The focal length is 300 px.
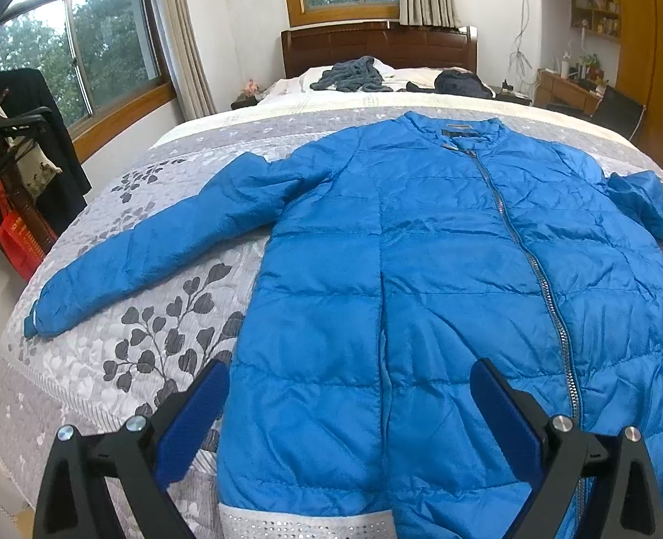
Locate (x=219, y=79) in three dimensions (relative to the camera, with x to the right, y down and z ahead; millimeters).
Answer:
(-988, -1648, 2038)

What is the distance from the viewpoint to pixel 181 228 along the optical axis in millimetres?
273

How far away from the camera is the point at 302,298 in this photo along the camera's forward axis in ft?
0.67

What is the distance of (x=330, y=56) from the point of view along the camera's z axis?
7.204 ft

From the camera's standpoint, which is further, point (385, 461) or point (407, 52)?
point (407, 52)

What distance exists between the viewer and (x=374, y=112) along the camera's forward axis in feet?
1.75

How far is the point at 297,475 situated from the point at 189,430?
3.19 inches

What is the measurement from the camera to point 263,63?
2.34 meters

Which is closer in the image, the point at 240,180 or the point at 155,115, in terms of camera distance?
the point at 240,180

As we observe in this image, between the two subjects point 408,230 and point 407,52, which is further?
point 407,52

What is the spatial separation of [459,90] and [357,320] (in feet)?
2.75

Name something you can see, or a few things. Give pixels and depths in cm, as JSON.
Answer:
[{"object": "blue padded jacket", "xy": [397, 303], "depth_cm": 18.9}, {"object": "bed", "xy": [124, 350], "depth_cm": 22.0}]

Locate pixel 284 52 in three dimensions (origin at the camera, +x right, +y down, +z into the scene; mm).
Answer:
(-475, -2041, 2203)

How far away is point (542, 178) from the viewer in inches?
11.59

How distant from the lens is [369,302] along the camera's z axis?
0.19 m

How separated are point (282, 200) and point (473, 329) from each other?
20.4 cm

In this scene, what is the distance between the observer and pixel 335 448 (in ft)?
0.45

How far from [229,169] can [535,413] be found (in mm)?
367
